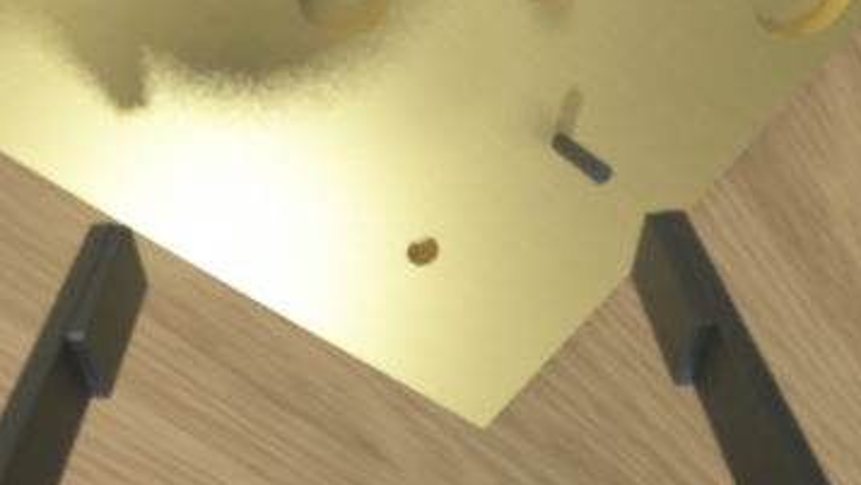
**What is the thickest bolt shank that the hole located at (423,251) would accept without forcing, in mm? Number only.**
8

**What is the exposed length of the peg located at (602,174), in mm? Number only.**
18

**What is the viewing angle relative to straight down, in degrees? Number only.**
32

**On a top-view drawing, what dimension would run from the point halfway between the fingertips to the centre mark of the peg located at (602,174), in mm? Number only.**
49

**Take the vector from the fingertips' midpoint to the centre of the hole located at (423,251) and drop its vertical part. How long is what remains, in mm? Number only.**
31

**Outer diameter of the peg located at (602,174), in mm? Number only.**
4

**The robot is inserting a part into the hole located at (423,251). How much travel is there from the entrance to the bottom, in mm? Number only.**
6

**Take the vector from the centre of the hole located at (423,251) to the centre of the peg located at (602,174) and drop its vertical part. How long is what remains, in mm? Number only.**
39

